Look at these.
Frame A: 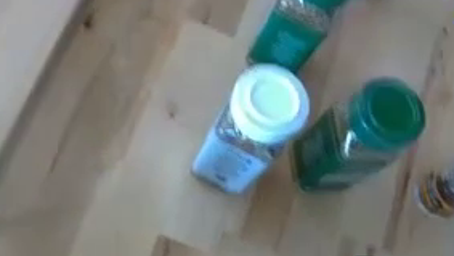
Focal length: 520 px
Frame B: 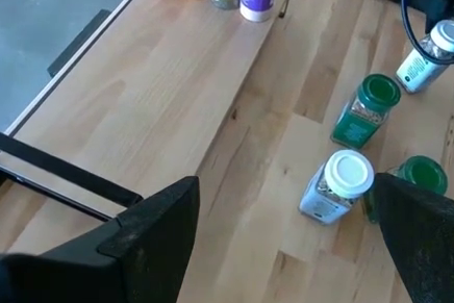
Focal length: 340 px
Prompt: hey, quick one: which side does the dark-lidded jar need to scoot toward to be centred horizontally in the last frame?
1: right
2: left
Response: 2

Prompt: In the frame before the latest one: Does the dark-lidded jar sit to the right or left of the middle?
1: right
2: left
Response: 1

